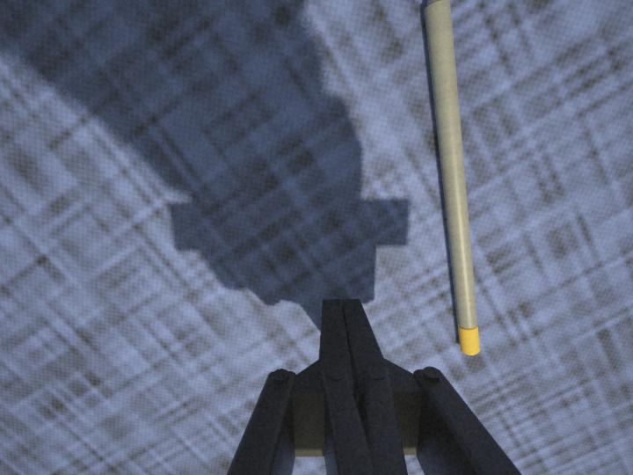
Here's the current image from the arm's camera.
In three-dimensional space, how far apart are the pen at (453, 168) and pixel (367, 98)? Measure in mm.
Approximately 41 mm
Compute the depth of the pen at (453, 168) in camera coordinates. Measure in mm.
Approximately 114 mm
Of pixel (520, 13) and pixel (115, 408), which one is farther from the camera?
Pixel (115, 408)
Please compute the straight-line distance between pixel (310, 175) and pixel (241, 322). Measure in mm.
Approximately 73 mm
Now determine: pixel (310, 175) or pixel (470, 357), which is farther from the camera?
Pixel (470, 357)
